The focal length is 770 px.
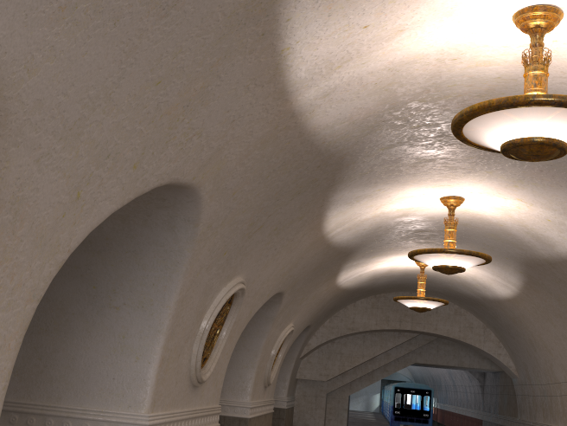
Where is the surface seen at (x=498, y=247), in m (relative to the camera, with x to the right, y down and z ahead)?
(3.25, 0.52, 11.64)

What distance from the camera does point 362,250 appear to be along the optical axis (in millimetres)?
12295

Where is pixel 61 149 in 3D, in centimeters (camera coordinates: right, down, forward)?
(-101, -29, 350)

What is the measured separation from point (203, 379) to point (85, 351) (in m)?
1.78

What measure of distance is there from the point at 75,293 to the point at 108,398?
93 centimetres

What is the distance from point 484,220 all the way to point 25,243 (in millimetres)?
7872

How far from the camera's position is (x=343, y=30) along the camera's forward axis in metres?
4.66

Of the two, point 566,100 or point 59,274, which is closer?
point 566,100

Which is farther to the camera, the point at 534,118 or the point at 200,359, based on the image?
the point at 200,359

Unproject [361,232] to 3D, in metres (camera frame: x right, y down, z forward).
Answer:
(1.10, 0.28, 10.85)

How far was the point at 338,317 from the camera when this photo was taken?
62.0 ft

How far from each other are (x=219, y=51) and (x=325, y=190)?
3.97 metres

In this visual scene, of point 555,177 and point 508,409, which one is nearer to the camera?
point 555,177

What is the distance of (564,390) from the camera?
14267 mm

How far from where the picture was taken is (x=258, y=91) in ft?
15.8

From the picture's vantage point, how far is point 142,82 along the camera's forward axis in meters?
3.75

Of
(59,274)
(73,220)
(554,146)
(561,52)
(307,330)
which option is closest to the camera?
(73,220)

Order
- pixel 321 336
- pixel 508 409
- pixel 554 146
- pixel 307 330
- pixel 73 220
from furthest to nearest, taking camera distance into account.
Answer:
pixel 508 409
pixel 321 336
pixel 307 330
pixel 554 146
pixel 73 220

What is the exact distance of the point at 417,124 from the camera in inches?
268

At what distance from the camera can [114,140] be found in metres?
3.90

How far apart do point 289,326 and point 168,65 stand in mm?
10364

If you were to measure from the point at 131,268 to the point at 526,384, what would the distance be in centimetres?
1345

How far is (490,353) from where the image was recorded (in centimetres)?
1833
